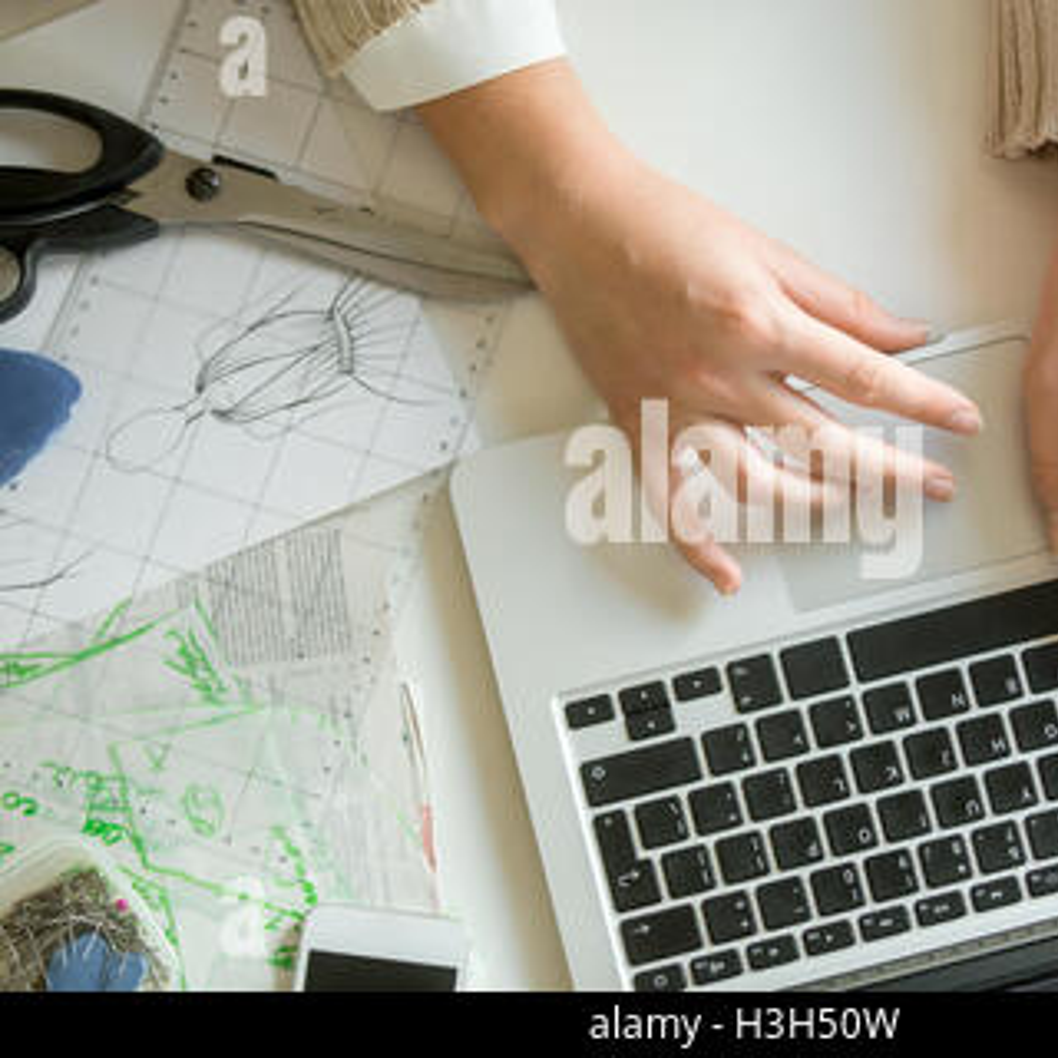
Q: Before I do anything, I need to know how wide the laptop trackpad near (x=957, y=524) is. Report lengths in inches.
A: 3.6 in.
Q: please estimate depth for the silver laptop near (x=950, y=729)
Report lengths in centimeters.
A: 73.3 cm.
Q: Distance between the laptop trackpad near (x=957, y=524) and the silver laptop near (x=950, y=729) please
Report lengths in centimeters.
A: 7.1 cm.
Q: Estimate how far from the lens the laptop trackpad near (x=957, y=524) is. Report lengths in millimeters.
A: 741 mm.
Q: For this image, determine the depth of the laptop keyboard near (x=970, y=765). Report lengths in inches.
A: 28.9 in.
